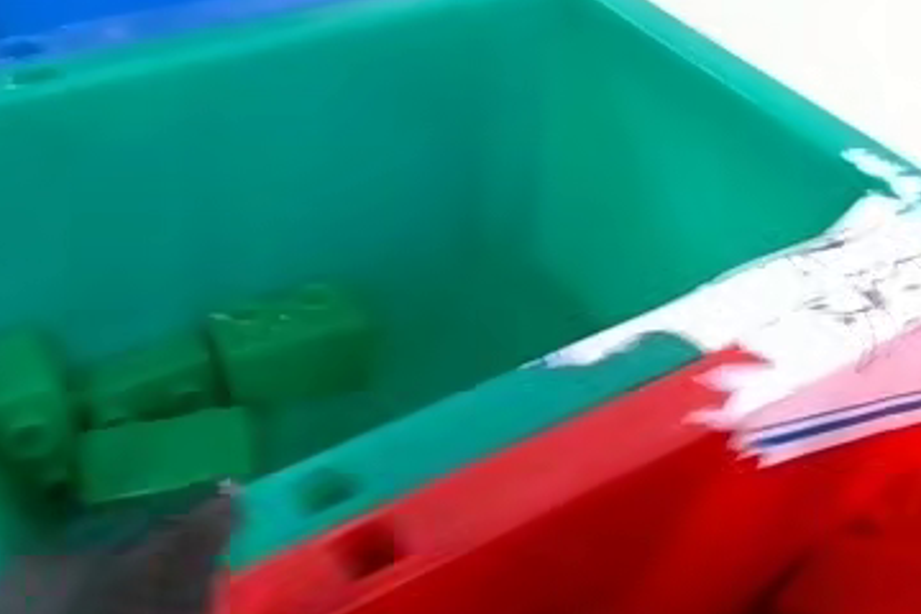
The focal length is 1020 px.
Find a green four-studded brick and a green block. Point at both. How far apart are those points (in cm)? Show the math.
Green four-studded brick: at (167, 379), depth ≈ 21.3 cm
Green block: at (298, 344), depth ≈ 22.2 cm
Gap across the image ≈ 2.7 cm
Depth gap = 22.2 − 21.3 = 0.9 cm
Total distance = √(gap across the image² + depth gap²) = √(2.7² + 0.9²) = 2.8 cm
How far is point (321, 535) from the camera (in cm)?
11.7
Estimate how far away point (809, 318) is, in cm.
14.7
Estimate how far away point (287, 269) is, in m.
0.223
